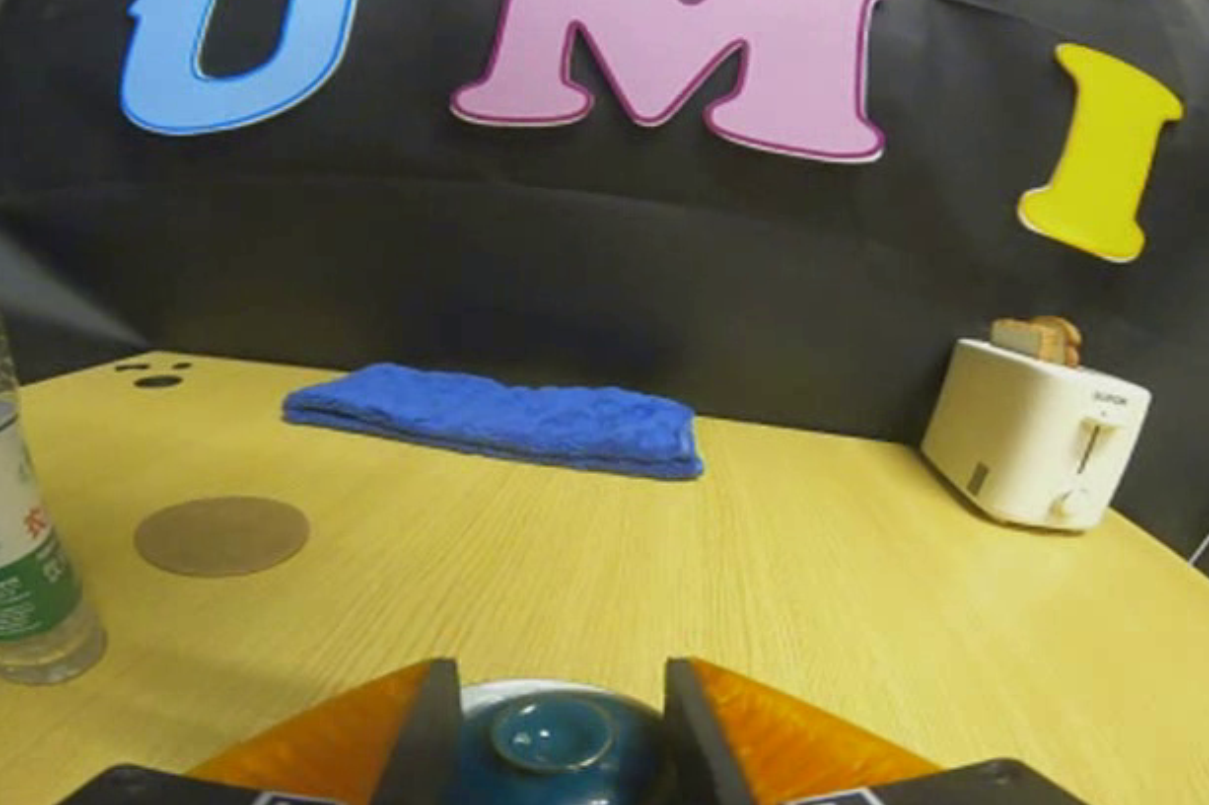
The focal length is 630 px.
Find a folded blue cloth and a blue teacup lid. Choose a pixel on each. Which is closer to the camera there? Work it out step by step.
Folded blue cloth: pixel (497, 419), depth ~ 54.8 cm
Blue teacup lid: pixel (557, 760), depth ~ 12.2 cm
Depths: 12.2 < 54.8
Closer to the camera: blue teacup lid
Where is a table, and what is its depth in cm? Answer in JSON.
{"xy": [833, 604], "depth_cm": 32.5}
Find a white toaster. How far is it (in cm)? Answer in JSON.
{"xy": [1036, 433], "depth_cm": 42.8}
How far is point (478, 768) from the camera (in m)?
0.126
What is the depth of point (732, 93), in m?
0.490
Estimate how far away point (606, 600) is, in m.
0.317
